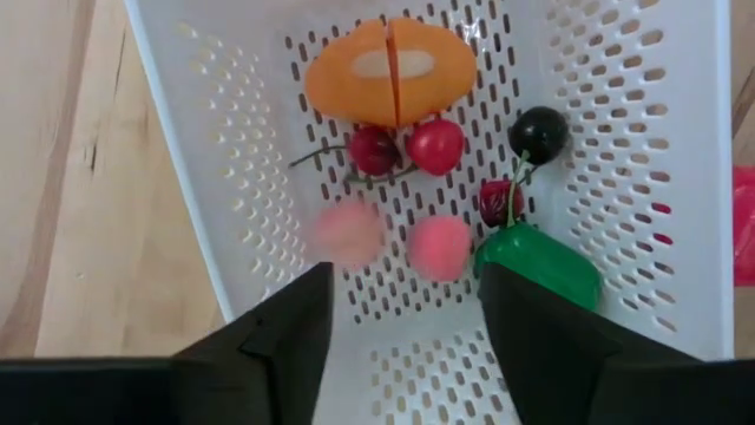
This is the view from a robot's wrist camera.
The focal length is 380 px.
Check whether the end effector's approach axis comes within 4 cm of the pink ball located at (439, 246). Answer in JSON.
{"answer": true}

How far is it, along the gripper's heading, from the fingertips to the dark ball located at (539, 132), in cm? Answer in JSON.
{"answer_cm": 7.2}

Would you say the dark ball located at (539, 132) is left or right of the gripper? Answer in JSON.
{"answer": "right"}

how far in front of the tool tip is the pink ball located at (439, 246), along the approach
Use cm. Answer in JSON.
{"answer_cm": 5.9}

